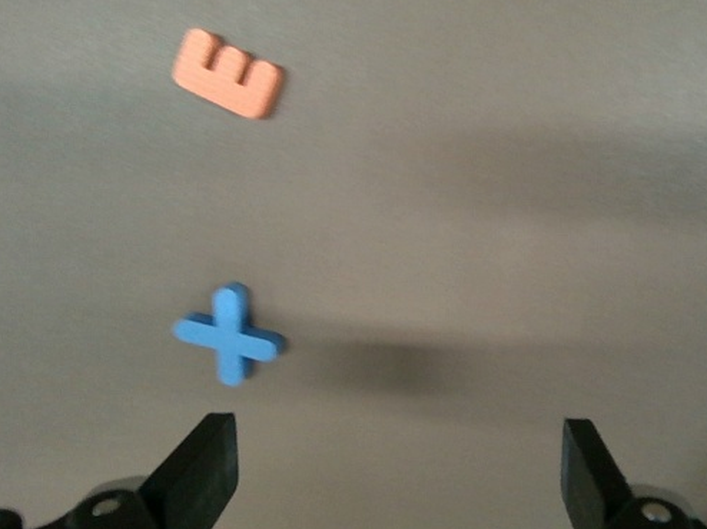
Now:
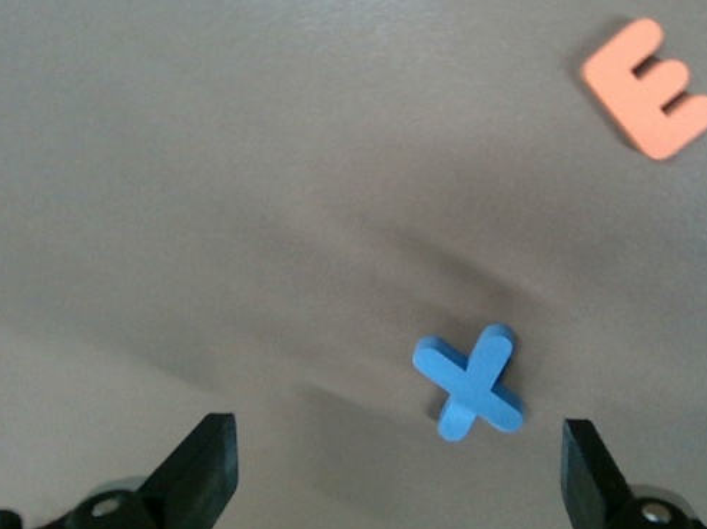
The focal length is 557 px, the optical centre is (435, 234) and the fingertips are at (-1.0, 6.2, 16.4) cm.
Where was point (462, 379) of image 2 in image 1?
[217, 333]
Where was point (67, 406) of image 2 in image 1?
out of view
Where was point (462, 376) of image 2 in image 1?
[216, 331]
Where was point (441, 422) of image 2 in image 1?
[219, 373]
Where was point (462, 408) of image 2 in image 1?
[225, 354]
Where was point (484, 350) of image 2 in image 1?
[219, 305]
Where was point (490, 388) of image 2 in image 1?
[239, 331]
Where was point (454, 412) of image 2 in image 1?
[224, 361]
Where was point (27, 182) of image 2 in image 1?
out of view
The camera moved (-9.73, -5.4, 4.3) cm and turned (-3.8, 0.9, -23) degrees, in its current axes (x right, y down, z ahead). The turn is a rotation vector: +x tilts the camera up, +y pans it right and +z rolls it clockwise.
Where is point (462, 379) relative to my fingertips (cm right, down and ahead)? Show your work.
In image 1: (217, 333)
Lens distortion: small
With the camera's turn undone = (217, 333) rotated by (3.8, -0.9, 23) degrees = (194, 202)
Parallax in x = 194 − 462 = -268 px
Pixels from centre = 194 − 435 = -241 px
Depth = (focal length × move right − pixels from centre × move ahead) / parallax = (557 × (-9.73) − (-241) × 4.3) / (-268) = (-5419.61 − (-1036.3)) / (-268) = -4383.31 / (-268) = 16.4 cm
Right of the camera = (x − centre x) × depth / focal length = (462 − 435) × 16.4 / 557 = 0.8 cm
Down from the camera = (y − centre y) × depth / focal length = (379 − 234) × 16.4 / 557 = 4.3 cm
From the fingertips = (right, down, depth) − fingertips = (0.8, 4.3, 16.4) − (-1.0, 6.2, 16.4) = (1.8, -1.9, 0.0) cm
Between the fingers? no
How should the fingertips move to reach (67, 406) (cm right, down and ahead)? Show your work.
In image 1: out of view, so can't triangulate
Depth ≈ 18.7 cm
Right of the camera ≈ -12.5 cm
Down from the camera ≈ 5.9 cm
From the fingertips = (right, down, depth) − fingertips = (-12.5, 5.9, 18.7) − (-1.0, 6.2, 16.4) = (-11.5, -0.3, 2.3) cm
Between the fingers? no
